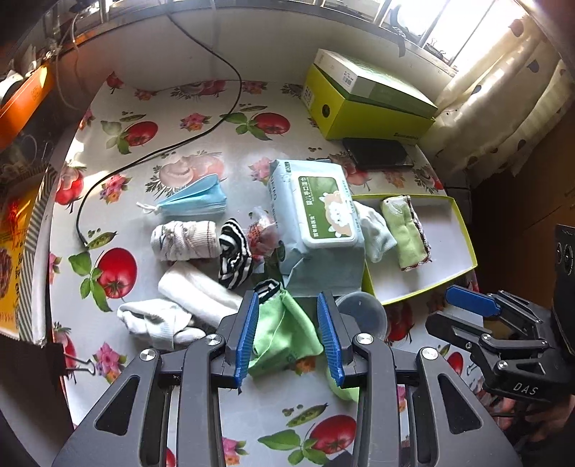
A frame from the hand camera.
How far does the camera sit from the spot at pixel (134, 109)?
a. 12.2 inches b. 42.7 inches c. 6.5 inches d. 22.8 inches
a
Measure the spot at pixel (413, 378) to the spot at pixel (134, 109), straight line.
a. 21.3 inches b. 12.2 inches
a
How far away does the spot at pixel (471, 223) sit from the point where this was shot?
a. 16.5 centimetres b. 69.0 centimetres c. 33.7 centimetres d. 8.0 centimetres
b
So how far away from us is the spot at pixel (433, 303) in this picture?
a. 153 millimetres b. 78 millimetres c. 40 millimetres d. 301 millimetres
d
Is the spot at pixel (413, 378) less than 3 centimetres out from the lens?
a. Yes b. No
b
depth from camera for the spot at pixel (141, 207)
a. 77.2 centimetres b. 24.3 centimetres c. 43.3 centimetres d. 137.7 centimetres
b
